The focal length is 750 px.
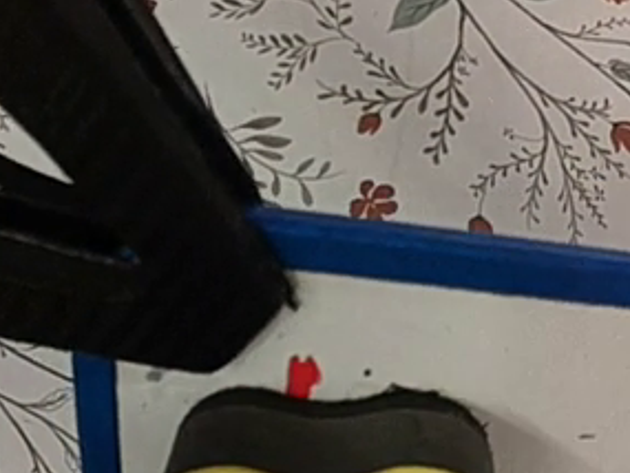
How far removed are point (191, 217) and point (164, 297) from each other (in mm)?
10

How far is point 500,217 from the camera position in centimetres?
26.3

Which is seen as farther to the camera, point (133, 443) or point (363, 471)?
point (133, 443)

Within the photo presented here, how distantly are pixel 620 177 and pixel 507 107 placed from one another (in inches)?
2.00

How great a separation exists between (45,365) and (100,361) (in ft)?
0.553

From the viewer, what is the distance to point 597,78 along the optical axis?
0.283m

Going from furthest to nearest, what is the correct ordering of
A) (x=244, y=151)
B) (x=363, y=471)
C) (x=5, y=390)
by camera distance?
(x=244, y=151), (x=5, y=390), (x=363, y=471)

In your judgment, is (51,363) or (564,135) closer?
(51,363)

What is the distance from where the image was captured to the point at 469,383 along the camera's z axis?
8.7 centimetres

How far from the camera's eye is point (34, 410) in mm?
238

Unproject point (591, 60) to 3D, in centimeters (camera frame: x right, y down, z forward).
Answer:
(11.2, -7.1, 28.6)

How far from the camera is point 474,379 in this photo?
0.086 meters

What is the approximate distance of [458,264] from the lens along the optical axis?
82mm

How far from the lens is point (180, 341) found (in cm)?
8.1

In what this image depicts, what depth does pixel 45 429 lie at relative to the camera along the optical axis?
23.5 centimetres

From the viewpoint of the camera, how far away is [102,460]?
9.5 centimetres

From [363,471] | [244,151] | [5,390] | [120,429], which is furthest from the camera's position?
[244,151]

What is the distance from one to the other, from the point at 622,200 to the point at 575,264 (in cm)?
20.5

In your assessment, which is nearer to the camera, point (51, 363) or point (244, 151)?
point (51, 363)

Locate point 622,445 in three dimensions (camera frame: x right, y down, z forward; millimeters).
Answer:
(39, 26, 88)

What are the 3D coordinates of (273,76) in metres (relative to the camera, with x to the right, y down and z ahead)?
(-0.016, -0.060, 0.280)

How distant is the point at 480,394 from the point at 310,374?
0.020 m

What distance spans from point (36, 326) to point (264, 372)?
0.089 feet
